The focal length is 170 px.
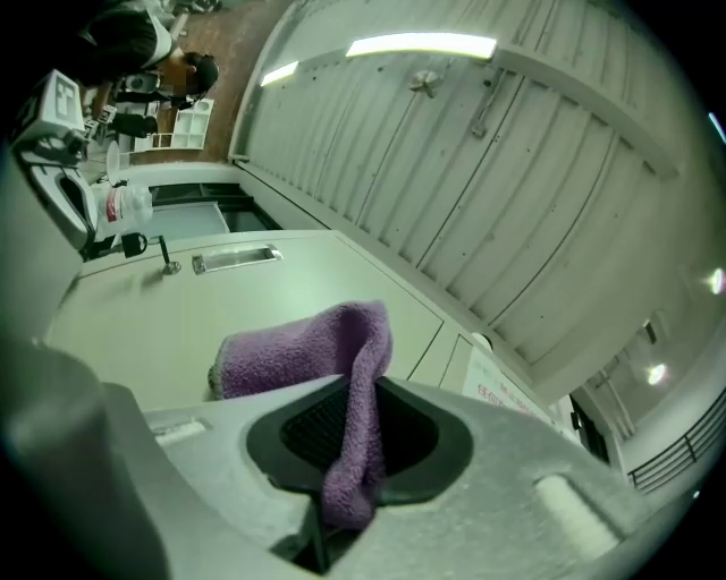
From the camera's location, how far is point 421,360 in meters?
0.176

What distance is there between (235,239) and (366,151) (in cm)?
169.6

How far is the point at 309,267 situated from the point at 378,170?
154.3cm

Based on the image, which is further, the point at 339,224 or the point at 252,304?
the point at 339,224

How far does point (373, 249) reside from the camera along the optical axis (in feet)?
4.630

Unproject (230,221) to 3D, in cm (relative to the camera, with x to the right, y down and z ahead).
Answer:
(-176.7, -92.3, 185.0)

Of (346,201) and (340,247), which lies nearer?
(340,247)

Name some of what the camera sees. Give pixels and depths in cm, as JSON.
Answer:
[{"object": "cloth", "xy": [296, 351], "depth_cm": 11.4}]

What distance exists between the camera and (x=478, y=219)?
1.012 metres

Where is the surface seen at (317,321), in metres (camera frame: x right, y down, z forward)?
(-0.035, 0.022, 0.122)

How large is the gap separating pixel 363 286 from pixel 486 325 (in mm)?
1302

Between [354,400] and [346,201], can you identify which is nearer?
[354,400]

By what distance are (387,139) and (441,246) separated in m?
1.052

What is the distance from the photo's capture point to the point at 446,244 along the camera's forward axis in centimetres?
119.2

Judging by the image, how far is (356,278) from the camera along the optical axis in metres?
0.254

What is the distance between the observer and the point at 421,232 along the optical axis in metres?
1.285

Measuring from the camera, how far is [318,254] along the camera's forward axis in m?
0.263

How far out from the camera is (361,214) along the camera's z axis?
1575 mm
